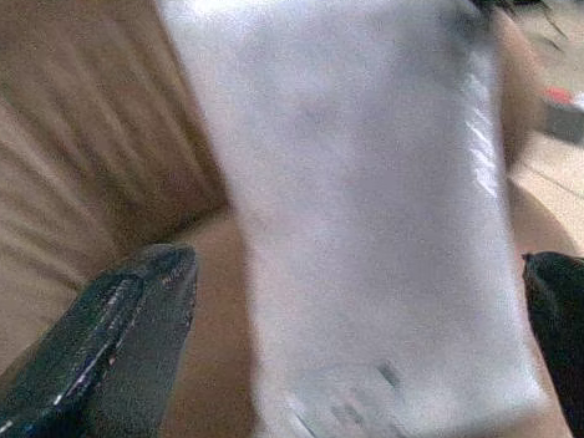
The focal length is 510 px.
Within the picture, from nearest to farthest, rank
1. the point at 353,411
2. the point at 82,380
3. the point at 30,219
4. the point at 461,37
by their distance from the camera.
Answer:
the point at 82,380, the point at 461,37, the point at 353,411, the point at 30,219

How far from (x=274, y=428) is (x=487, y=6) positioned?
39.0 cm

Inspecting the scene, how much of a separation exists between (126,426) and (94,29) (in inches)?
24.55

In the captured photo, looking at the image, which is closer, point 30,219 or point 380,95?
point 380,95

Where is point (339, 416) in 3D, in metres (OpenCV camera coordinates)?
(0.042, 0.171, 0.433)

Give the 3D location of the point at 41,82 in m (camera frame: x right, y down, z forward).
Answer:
(-0.277, -0.151, 0.573)

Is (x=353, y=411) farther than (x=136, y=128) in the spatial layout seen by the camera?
No

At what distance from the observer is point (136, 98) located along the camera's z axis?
632 mm

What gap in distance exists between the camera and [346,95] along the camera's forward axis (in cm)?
37.6

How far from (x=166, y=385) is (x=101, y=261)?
1.917 feet

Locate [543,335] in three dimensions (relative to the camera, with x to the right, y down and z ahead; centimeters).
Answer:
(4.8, 2.2, 9.3)

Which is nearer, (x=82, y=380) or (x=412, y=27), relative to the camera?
(x=82, y=380)

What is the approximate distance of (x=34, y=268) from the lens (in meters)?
0.54

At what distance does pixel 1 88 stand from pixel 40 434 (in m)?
0.59

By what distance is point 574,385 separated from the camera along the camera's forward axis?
0.272 ft

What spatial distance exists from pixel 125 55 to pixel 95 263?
0.26m

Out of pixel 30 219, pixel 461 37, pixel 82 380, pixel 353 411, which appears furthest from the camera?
pixel 30 219

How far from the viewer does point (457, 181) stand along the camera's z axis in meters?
0.39

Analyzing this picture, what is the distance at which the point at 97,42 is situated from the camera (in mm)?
604

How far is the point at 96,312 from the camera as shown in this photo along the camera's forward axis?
0.07 meters

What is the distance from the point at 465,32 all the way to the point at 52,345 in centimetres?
36.5

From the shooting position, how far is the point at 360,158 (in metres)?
0.39

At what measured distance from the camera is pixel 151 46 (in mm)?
634
